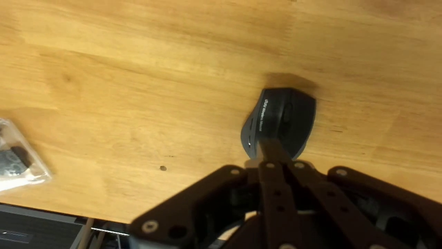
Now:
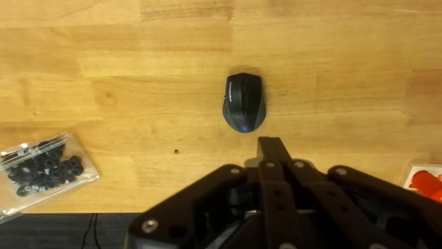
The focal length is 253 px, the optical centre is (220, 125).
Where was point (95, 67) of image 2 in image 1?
[46, 31]
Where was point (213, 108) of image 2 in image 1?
[228, 128]
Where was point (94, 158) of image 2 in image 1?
[45, 154]
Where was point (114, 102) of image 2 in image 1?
[77, 90]
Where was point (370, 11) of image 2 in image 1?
out of view
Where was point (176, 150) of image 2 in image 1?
[162, 167]
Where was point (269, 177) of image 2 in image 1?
on the gripper
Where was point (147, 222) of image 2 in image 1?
on the gripper
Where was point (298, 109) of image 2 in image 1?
[350, 153]
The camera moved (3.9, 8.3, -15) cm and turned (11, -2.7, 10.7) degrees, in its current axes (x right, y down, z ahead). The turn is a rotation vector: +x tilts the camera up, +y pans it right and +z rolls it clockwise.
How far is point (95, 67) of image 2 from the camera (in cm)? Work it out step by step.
Match in image 1: (46, 31)
Lens distortion: small
With the camera's turn undone = (46, 31) rotated by (-11, 2.7, -10.7) degrees = (60, 115)
Parallax in y = 115 - 67 = 48 px
Pixels from centre = 115 - 125 = -10 px
Depth = (focal length * move down - pixels from centre * move ahead) / parallax = (253 * 8.3 - (-10) * (-15)) / 48 = (2099.9 - 150) / 48 = 1949.9 / 48 = 40.6 cm
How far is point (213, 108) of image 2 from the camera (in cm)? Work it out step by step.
Match in image 1: (228, 128)
Lens distortion: small
With the camera's turn undone = (228, 128) rotated by (-11, 2.7, -10.7) degrees = (245, 174)
Parallax in y = 174 - 108 = 66 px
Pixels from centre = 174 - 125 = 49 px
Depth = (focal length * move down - pixels from centre * move ahead) / parallax = (253 * 8.3 - 49 * (-15)) / 66 = (2099.9 - (-735)) / 66 = 2834.9 / 66 = 43.0 cm
